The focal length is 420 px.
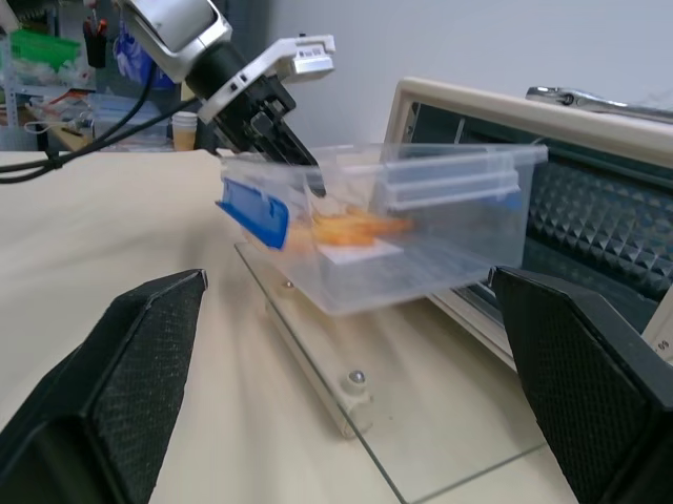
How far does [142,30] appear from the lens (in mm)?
281

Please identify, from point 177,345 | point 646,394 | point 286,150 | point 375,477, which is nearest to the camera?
point 646,394

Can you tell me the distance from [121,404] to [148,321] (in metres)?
0.014

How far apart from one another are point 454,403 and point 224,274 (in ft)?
0.741

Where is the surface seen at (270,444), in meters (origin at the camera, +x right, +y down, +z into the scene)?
(-0.032, 0.107, 0.226)

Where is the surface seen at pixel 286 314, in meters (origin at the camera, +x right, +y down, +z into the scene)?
(-0.033, 0.049, 0.319)

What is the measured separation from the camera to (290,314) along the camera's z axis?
0.321 metres

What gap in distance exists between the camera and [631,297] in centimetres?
26.2

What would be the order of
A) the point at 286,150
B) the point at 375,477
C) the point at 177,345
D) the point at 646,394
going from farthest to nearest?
1. the point at 286,150
2. the point at 375,477
3. the point at 177,345
4. the point at 646,394

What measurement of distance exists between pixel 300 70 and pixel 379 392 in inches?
9.59

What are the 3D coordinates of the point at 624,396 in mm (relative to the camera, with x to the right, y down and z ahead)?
(42, 21, 59)

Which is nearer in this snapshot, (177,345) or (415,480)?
(177,345)

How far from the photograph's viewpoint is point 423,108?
0.378 metres

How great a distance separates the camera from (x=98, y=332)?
6.6 cm

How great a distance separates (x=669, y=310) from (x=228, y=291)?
304mm

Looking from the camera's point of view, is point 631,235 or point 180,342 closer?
point 180,342

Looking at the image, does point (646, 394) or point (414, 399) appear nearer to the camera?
point (646, 394)

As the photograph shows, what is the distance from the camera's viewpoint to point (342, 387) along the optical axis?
0.264 meters

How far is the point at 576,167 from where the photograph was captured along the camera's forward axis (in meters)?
0.279

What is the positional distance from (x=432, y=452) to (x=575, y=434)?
18.6 cm

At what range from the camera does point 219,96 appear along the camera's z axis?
29.5cm

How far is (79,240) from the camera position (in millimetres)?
402

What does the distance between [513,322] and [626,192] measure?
0.228m
